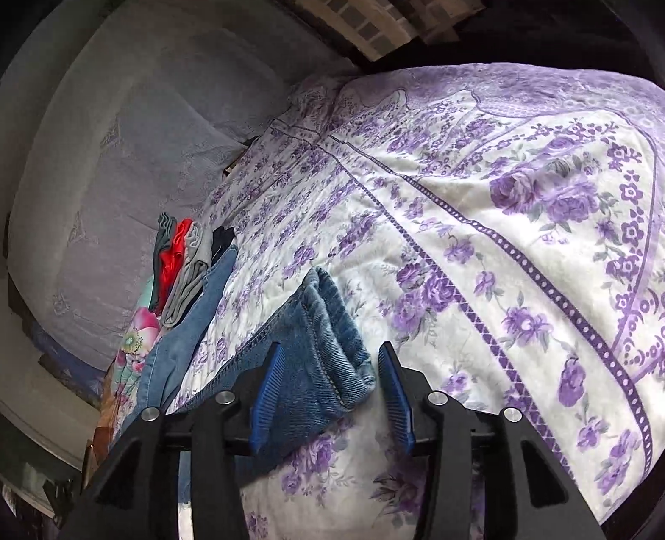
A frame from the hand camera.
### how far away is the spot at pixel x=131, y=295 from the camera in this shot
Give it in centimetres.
About 90.4cm

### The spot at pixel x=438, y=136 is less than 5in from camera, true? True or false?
False

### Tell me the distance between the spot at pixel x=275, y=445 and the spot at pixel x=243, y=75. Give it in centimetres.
About 88.3cm

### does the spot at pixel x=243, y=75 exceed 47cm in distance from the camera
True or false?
True

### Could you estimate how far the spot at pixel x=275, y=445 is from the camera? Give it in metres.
About 0.117m

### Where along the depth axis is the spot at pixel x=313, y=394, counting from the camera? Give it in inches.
About 4.5in

